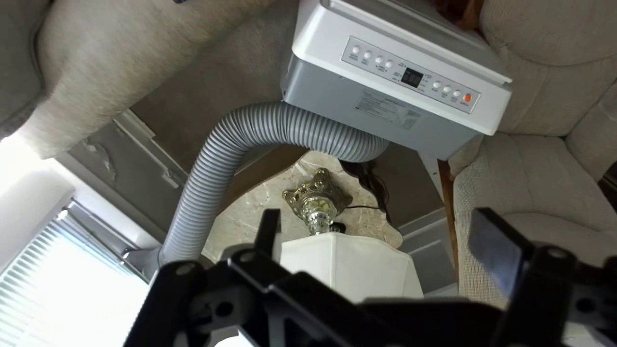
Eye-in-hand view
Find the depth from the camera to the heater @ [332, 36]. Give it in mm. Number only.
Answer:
677
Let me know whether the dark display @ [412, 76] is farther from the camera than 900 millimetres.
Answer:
no
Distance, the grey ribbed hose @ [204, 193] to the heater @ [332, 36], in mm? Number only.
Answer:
657
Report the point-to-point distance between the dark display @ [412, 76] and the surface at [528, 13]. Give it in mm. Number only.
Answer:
592
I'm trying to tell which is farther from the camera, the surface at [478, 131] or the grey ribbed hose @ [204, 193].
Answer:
grey ribbed hose @ [204, 193]
